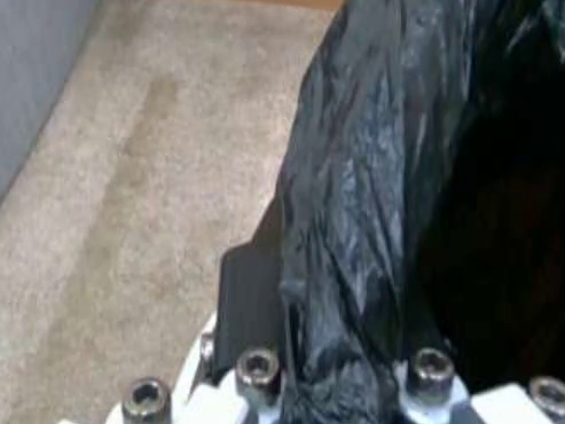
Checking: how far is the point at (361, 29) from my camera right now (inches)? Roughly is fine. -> Around 5 in.
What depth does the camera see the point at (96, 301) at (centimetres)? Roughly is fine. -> Maybe 59 cm.
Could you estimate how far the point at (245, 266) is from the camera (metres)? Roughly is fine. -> Depth: 0.12 m.
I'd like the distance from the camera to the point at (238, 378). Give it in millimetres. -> About 95 mm.
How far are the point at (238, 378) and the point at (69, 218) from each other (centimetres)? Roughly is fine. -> Roughly 62 cm in a straight line.
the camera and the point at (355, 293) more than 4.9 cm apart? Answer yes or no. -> yes
